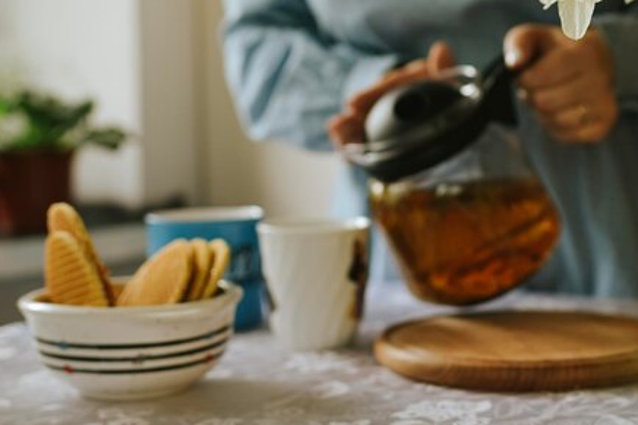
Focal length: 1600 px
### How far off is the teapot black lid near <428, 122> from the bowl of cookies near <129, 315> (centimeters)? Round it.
About 27 cm.

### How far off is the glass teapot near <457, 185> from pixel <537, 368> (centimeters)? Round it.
About 20 cm.

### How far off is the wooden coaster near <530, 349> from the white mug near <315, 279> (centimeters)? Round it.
About 19 cm.

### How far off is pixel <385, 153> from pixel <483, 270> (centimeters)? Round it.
About 12 cm.

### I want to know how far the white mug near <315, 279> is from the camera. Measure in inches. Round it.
About 48 in.

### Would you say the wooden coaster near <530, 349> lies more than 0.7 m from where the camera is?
Yes.

